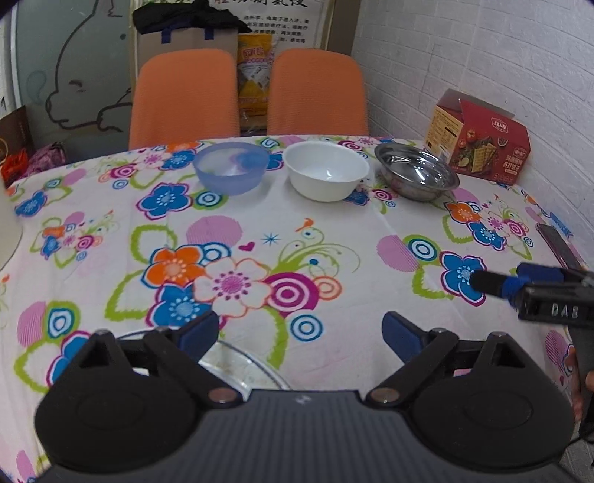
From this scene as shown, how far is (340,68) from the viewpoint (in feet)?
2.735

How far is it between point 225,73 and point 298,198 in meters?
0.633

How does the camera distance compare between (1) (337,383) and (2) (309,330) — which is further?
(2) (309,330)

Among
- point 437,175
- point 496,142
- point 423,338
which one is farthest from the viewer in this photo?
point 496,142

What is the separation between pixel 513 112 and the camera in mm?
491

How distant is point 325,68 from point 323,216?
2.489ft

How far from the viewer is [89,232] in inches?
10.43

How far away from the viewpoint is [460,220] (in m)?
0.378

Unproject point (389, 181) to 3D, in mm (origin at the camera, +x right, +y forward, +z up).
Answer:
(124, 391, 97)

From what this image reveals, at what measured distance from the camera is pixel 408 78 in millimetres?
835

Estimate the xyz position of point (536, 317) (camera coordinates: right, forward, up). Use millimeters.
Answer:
(136, 118, -42)

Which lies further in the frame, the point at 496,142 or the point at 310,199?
the point at 496,142

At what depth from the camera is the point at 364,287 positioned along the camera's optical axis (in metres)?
0.266

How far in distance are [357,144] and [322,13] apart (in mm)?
1023

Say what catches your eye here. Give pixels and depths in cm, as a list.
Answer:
- steel bowl [416, 171]: 42.6 cm
- translucent blue bowl [230, 167]: 38.1 cm
- white bowl [327, 169]: 39.5 cm
- red cracker box [479, 138]: 44.4 cm

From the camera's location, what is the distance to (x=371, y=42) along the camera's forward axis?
98.1cm

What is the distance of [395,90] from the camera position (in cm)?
92.3

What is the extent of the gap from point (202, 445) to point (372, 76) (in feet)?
4.364
